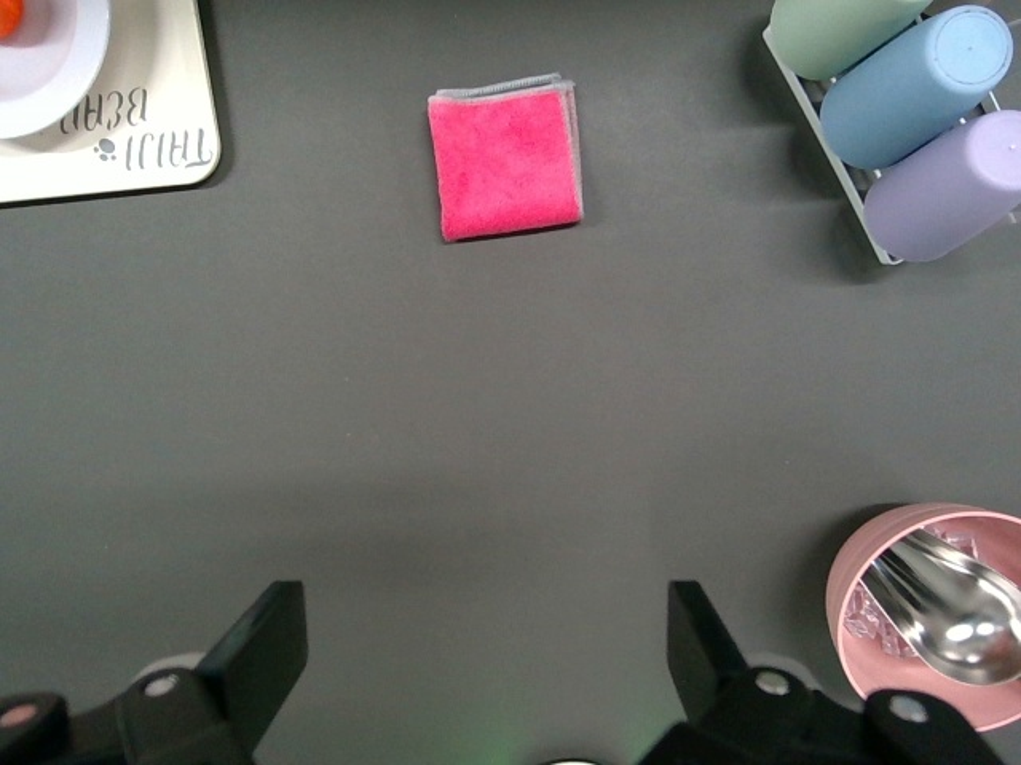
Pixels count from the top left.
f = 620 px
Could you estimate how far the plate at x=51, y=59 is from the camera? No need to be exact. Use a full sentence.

Relative to the camera, the plate at x=51, y=59 sits at a depth of 53 cm.

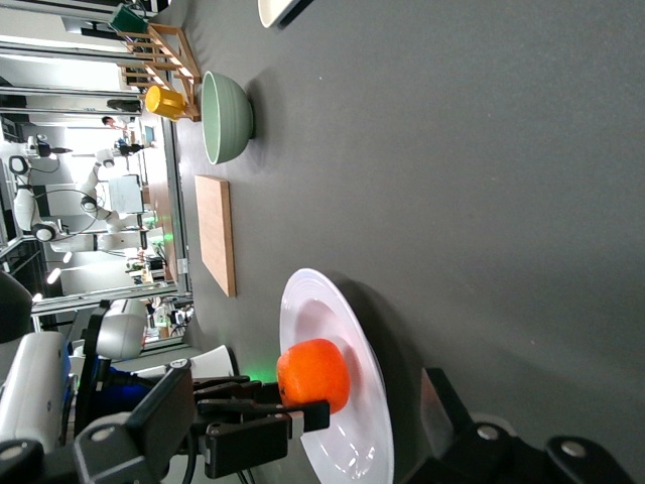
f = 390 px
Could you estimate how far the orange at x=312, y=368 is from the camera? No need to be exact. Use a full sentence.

Relative to the camera, the orange at x=312, y=368 sits at a depth of 33 cm.

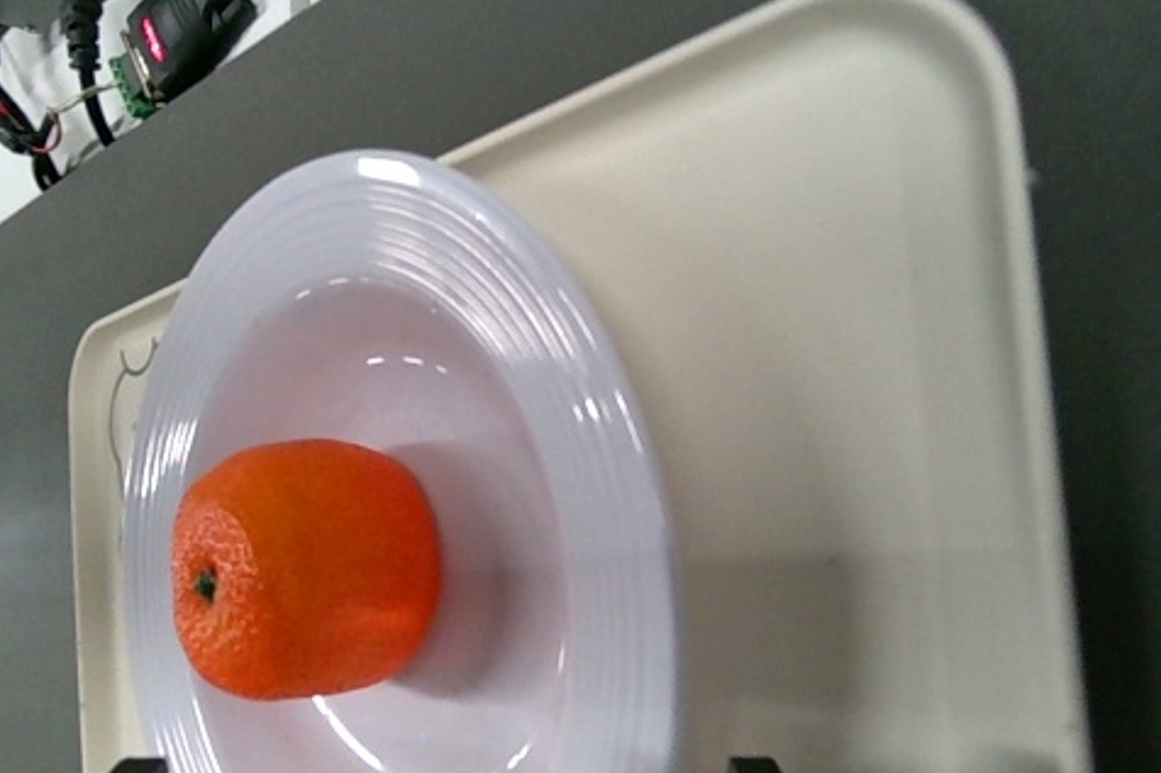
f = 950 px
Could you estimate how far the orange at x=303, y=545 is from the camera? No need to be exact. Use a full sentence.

Relative to the camera, the orange at x=303, y=545 sits at a depth of 22 cm.

